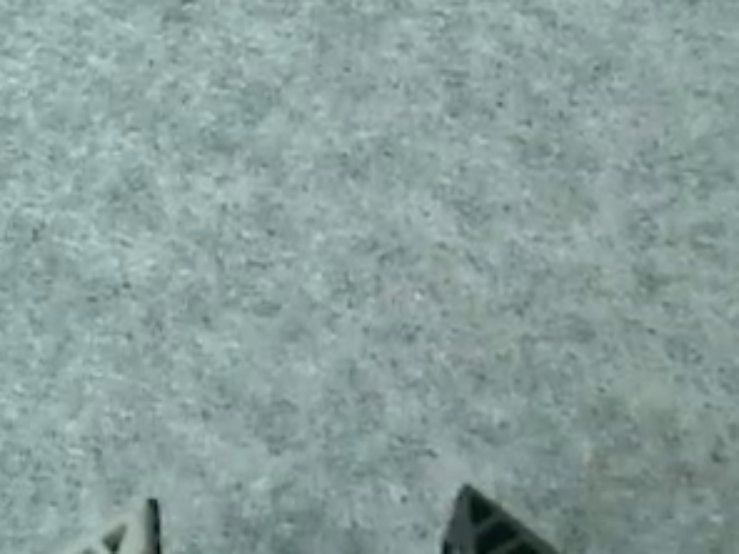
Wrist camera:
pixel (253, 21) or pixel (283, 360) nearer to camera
Pixel (283, 360).
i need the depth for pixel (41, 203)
20.4 centimeters.
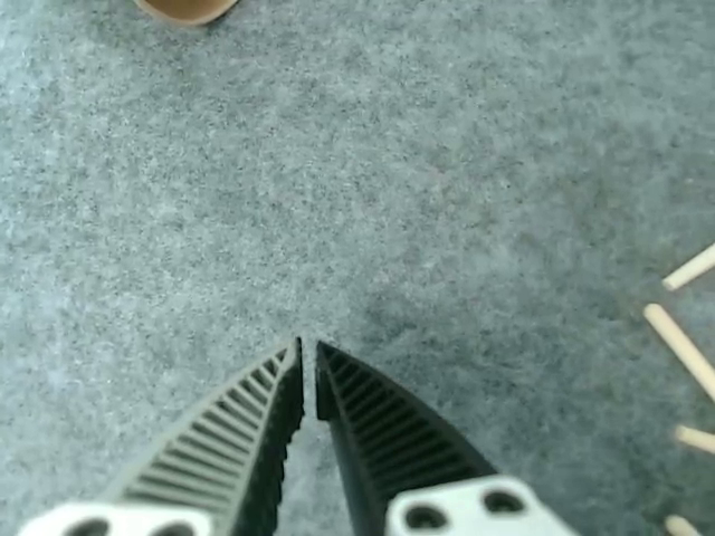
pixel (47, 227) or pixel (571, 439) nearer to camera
Pixel (571, 439).
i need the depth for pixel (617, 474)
15.4 centimeters.
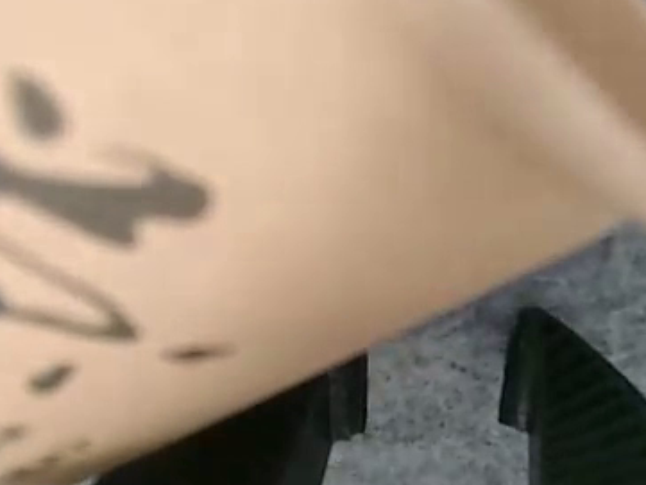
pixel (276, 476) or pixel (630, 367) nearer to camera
Pixel (276, 476).
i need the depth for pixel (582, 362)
10.9 centimeters.
